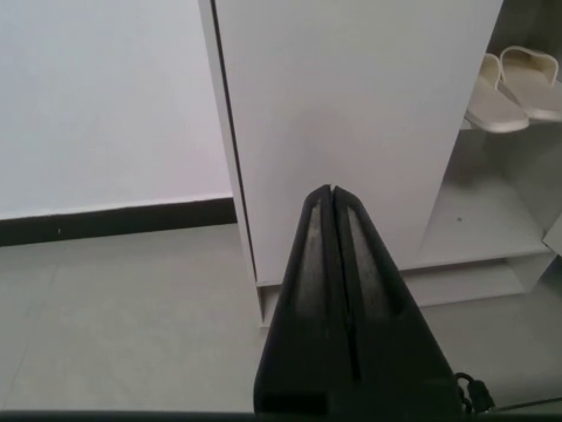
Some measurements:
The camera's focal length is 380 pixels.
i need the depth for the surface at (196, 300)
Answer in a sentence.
Seen from the camera, the surface at (196, 300) lies at a depth of 81.2 cm.
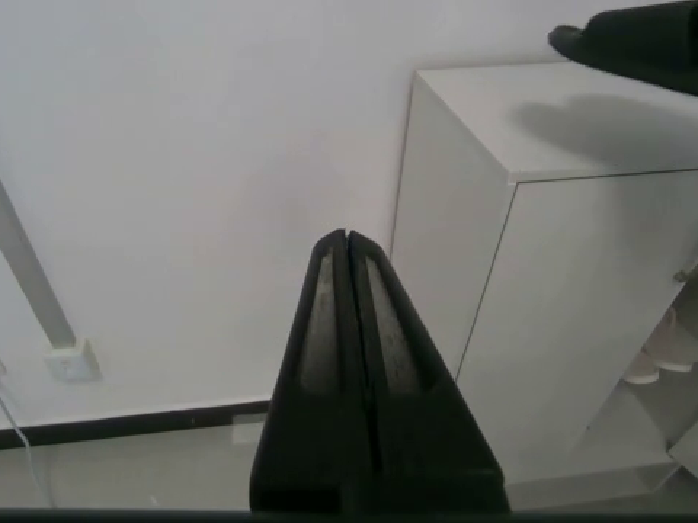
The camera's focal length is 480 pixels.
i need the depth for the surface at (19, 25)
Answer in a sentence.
Seen from the camera, the surface at (19, 25) lies at a depth of 56.4 cm.
